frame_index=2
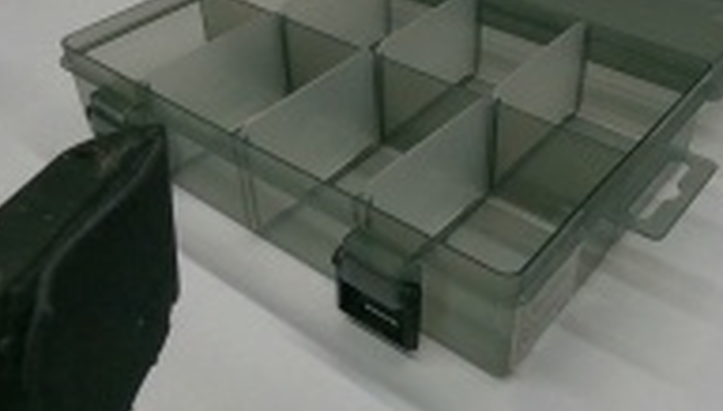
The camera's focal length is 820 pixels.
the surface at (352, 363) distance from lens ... 233 mm
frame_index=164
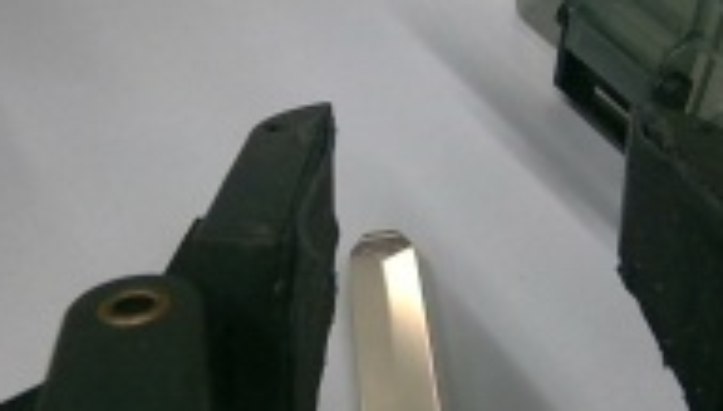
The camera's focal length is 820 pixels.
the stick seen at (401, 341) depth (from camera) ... 135 mm
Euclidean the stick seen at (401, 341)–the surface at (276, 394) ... 61 mm
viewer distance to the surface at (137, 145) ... 166 mm
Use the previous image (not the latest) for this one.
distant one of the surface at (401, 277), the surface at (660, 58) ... The surface at (660, 58)
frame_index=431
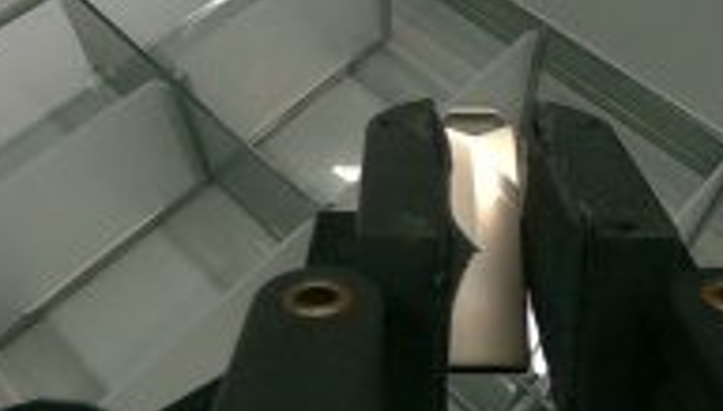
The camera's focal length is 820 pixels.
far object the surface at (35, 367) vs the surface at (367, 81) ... The surface at (367, 81)
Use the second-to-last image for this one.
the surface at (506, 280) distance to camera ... 142 mm
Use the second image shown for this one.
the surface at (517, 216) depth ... 148 mm
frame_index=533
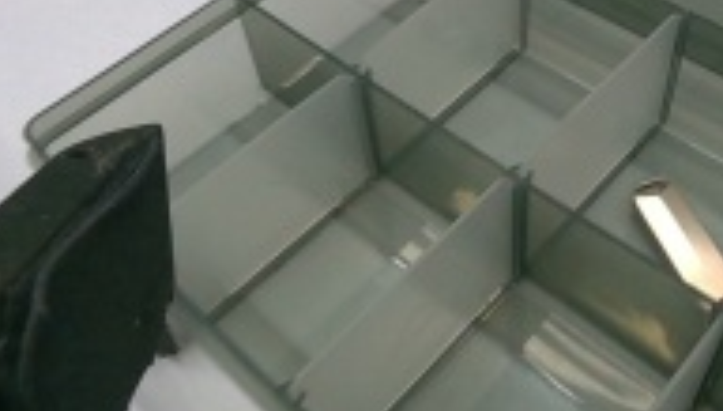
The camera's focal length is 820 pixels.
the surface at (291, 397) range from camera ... 147 mm
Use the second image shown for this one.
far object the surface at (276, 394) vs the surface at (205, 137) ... The surface at (205, 137)
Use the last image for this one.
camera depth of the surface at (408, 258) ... 207 mm
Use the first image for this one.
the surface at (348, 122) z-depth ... 285 mm
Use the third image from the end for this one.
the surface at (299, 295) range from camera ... 79 mm
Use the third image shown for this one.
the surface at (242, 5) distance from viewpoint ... 236 mm
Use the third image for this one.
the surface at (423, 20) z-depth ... 220 mm
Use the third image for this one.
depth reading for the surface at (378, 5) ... 211 mm
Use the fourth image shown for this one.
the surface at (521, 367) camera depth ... 186 mm
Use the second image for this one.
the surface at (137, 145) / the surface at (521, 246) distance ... 79 mm
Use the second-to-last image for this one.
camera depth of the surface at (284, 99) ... 209 mm
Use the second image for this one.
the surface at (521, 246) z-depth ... 145 mm
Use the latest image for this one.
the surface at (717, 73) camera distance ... 194 mm
